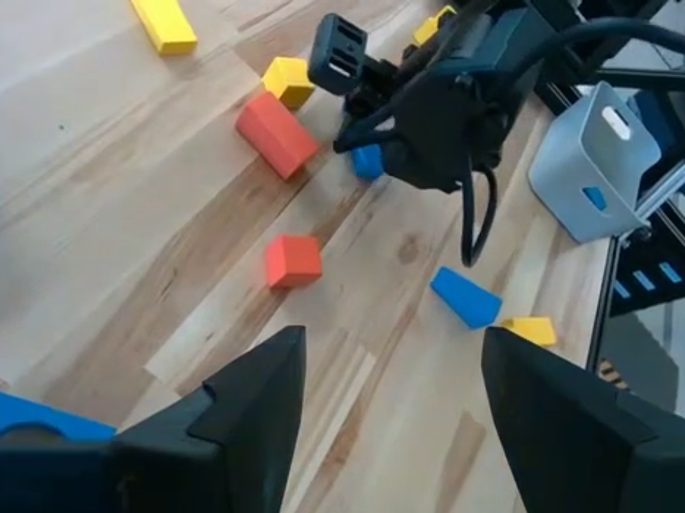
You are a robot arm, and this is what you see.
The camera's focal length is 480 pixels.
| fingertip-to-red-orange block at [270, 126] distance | 29.8cm |
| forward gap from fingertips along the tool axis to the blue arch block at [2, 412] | 8.7cm |
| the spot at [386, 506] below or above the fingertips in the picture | below |
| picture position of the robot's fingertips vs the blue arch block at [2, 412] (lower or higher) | higher |
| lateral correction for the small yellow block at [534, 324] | 16.7cm right |
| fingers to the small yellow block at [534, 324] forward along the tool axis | 33.9cm |
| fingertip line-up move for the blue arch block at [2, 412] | 17.8cm left, 8.4cm down |
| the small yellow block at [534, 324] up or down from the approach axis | down |
